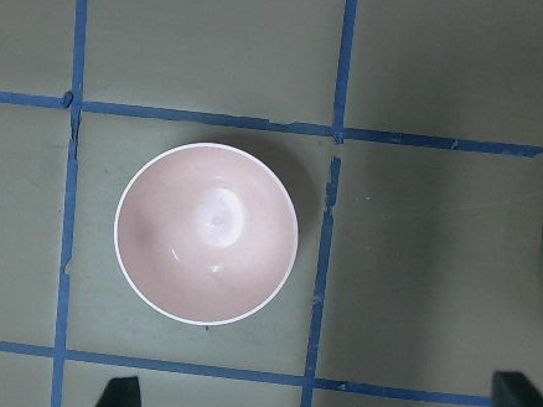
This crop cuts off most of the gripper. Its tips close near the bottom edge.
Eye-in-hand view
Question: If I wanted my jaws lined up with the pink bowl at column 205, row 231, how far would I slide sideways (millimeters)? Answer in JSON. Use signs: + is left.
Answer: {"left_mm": 72}

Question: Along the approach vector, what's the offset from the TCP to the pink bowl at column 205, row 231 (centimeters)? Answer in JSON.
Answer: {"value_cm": 36.0}

